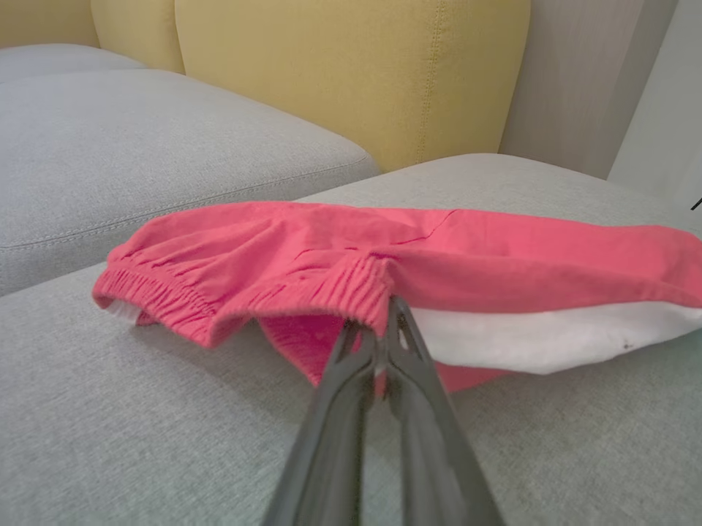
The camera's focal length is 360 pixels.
foreground pick, the surface at (672, 176) vs the surface at (633, 28):
the surface at (633, 28)
foreground pick, the surface at (301, 180) vs the surface at (409, 119):
the surface at (301, 180)
foreground pick, the surface at (452, 40) vs the surface at (161, 261):
the surface at (161, 261)
the surface at (394, 46) depth from viewpoint:
60.6 cm
d(the surface at (301, 180), the surface at (633, 28)):
64.1 cm
